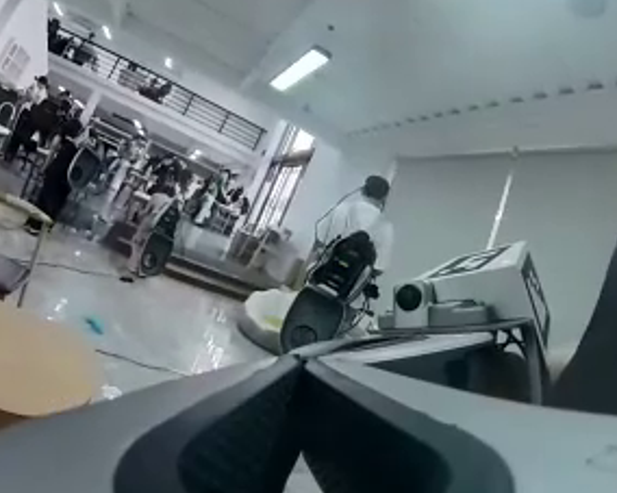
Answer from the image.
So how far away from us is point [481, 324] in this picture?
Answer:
Roughly 0.17 m.
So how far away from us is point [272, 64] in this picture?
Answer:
Roughly 3.57 m.
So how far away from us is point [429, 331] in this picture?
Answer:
Roughly 0.19 m.
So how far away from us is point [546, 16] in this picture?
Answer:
Roughly 1.51 m.
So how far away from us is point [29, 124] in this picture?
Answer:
Roughly 3.91 m.
